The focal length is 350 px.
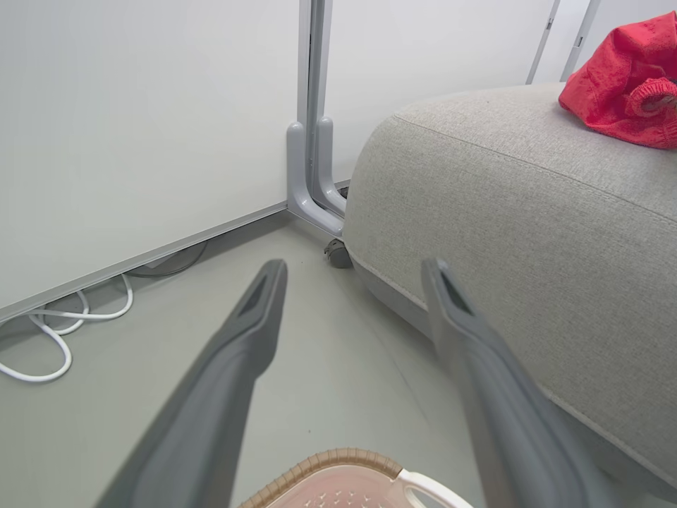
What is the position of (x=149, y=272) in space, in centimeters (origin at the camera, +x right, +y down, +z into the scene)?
(-34.2, 3.4, 65.4)

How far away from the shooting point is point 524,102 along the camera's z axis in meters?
0.418

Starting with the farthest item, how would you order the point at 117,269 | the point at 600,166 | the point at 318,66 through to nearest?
the point at 318,66
the point at 117,269
the point at 600,166

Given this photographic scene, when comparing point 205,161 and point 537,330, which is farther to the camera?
point 205,161

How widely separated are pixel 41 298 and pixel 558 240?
0.652 meters

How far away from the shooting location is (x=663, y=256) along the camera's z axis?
9.84 inches

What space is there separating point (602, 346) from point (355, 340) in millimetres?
351

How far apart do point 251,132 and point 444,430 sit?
558mm

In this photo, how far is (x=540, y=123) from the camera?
362 mm

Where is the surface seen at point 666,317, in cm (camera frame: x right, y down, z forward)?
(26.7, 5.3, 25.2)

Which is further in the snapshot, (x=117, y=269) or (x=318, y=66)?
(x=318, y=66)

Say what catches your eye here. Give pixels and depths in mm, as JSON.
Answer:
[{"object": "red garment", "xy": [621, 92], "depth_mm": 319}]

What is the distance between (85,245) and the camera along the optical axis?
1.666ft

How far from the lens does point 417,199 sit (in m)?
0.406

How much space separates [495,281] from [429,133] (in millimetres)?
188

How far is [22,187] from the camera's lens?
0.422 meters

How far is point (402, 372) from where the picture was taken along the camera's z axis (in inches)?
20.66

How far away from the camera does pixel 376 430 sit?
1.492 ft
